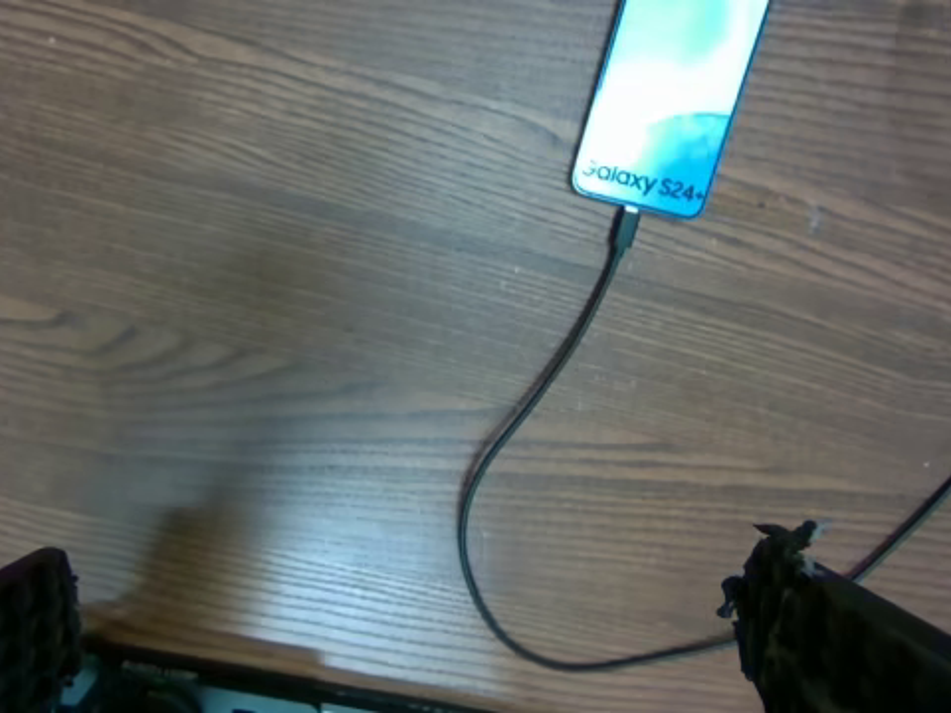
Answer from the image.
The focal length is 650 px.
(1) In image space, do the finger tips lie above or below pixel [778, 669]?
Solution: above
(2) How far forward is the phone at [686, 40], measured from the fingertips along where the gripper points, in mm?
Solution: 300 mm
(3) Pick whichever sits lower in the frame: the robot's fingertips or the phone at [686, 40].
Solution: the robot's fingertips
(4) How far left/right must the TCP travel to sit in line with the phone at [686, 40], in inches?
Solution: 6.0 in to the right
